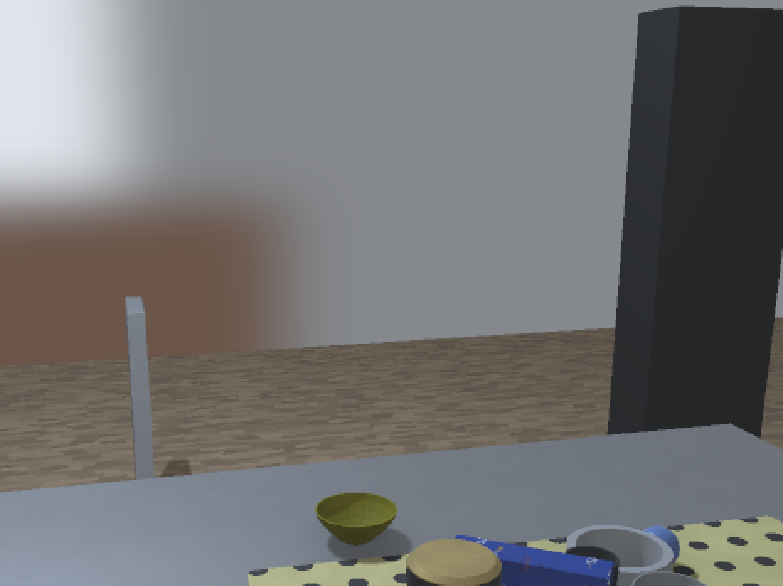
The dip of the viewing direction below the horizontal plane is 11°.
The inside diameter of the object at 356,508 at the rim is 0.080 metres.
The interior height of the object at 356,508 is 0.029 metres.
